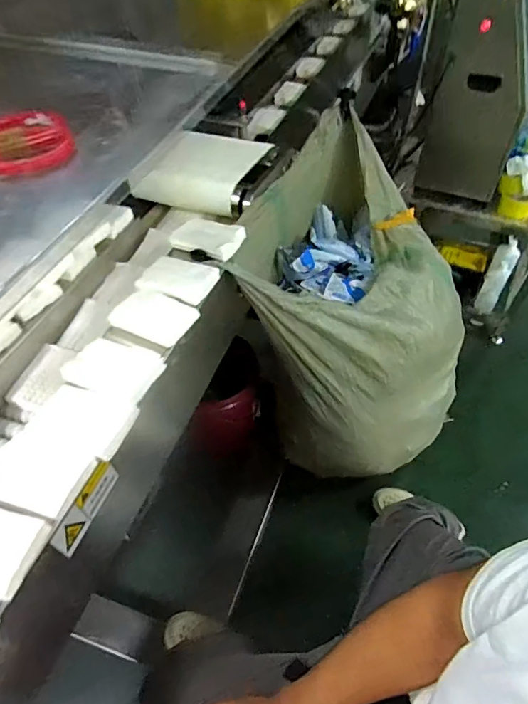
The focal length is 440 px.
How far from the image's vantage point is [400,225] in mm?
1093

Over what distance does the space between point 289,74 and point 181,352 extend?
84.0 centimetres

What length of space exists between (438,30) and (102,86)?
102.5 cm

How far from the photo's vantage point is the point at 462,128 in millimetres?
1451

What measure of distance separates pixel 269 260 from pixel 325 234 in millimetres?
329

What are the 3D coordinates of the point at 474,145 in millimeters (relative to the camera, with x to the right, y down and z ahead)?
(653, -623, 1461)

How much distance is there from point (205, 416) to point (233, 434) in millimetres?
105

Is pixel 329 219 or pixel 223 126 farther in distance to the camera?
pixel 329 219

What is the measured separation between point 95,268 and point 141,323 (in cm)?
19.3

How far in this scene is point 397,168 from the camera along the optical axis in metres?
1.725

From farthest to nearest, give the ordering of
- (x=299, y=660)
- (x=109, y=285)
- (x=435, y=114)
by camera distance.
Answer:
1. (x=435, y=114)
2. (x=109, y=285)
3. (x=299, y=660)

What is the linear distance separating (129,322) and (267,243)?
38.5cm

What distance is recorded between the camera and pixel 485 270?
6.614 feet

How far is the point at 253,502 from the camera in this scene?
132.2 cm

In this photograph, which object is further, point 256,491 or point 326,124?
point 256,491

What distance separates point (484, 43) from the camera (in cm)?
130.4

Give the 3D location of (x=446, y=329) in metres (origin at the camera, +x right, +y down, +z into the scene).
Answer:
(0.431, -0.045, 1.041)

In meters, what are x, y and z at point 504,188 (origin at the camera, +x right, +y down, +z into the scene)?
(0.822, -0.543, 1.584)

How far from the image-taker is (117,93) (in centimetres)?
85.6

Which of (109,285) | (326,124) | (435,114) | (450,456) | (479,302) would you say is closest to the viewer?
(109,285)

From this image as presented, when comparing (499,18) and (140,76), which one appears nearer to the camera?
(140,76)

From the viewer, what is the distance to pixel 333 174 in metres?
1.215

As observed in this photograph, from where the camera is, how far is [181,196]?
833mm
